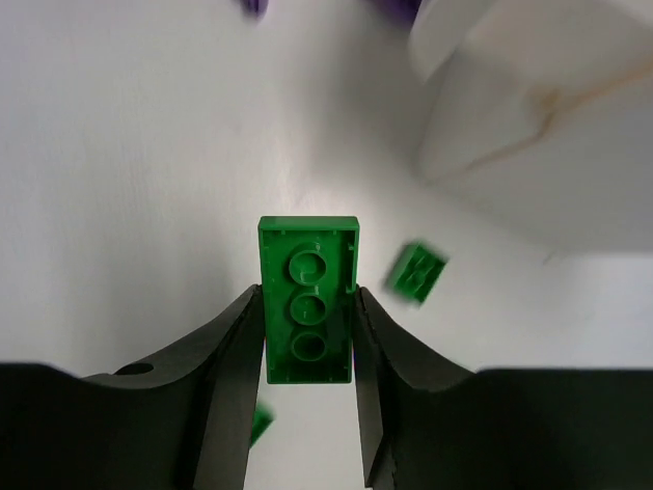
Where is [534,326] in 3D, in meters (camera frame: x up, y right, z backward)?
(-0.076, 0.194, -0.376)

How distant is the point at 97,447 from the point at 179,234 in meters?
0.293

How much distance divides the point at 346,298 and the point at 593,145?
0.553 feet

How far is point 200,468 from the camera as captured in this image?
0.231 feet

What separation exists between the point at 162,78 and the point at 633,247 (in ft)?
1.319

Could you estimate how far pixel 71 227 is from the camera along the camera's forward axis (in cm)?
30.6

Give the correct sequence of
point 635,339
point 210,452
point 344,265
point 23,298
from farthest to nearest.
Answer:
point 635,339, point 23,298, point 344,265, point 210,452

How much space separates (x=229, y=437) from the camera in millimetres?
90

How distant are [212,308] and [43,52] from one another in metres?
0.232

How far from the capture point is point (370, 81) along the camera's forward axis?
35.1cm

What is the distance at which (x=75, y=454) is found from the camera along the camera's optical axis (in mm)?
40

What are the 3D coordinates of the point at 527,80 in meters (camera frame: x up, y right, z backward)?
(0.087, 0.107, -0.215)

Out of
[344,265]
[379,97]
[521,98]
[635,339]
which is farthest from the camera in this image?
[635,339]

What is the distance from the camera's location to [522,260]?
1.229 feet

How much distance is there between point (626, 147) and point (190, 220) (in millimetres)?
287

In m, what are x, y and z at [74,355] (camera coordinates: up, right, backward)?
(-0.084, -0.192, -0.305)

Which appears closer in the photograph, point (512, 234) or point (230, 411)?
point (230, 411)

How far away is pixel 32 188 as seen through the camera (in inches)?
11.90

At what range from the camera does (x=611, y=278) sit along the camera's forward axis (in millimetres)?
392

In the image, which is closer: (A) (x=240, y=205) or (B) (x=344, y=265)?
(B) (x=344, y=265)

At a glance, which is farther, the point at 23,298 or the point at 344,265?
the point at 23,298

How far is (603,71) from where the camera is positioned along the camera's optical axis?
0.580 ft

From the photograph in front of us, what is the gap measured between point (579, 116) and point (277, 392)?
0.921 ft
